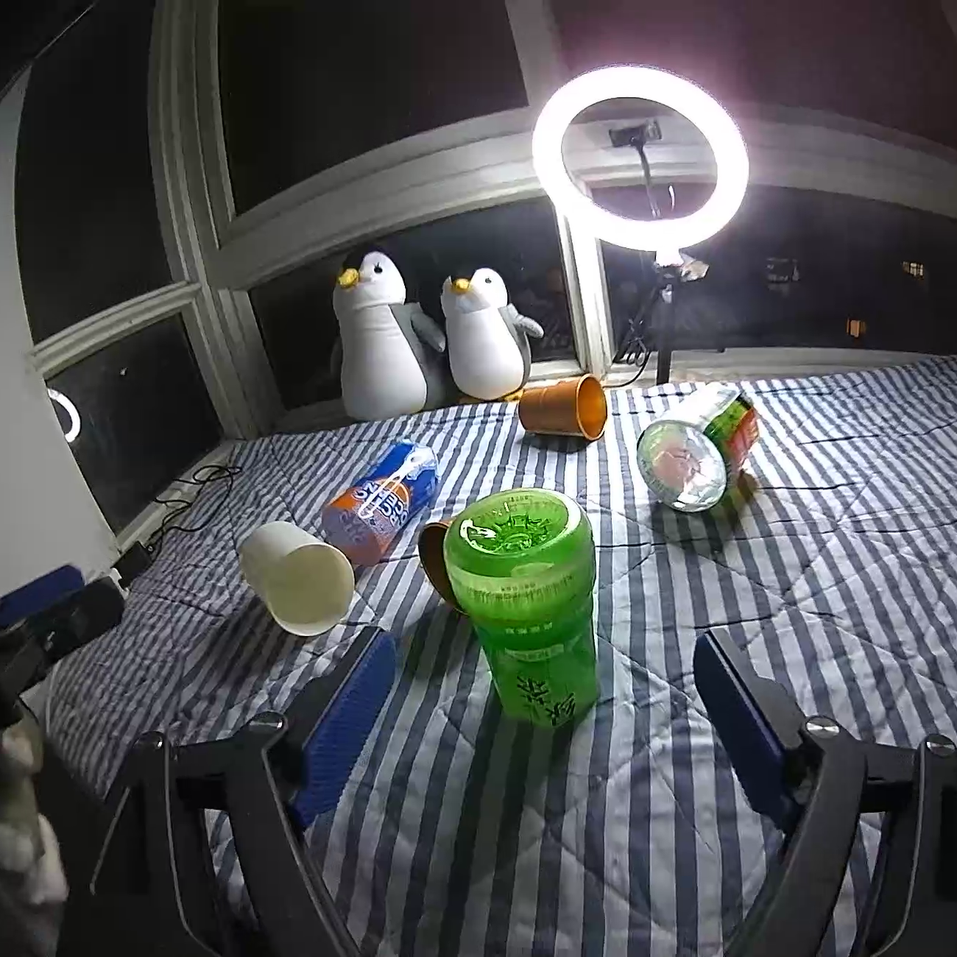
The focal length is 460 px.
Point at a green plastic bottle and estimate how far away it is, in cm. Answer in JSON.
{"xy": [522, 566], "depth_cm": 17.4}
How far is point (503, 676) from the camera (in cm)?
21.6
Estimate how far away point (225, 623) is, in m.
0.341
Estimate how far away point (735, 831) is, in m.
0.161
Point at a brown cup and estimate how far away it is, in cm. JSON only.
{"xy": [570, 406], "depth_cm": 47.1}
